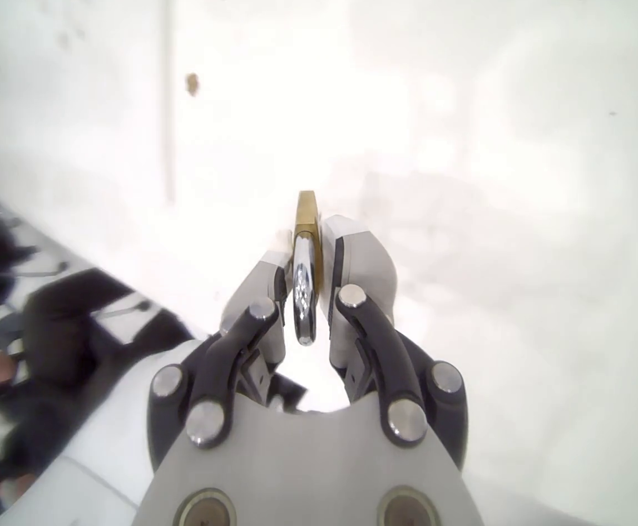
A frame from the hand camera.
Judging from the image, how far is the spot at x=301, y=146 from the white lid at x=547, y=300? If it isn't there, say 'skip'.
skip
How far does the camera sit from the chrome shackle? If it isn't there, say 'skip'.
9.4 centimeters
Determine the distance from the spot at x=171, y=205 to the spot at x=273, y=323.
19.4 centimeters
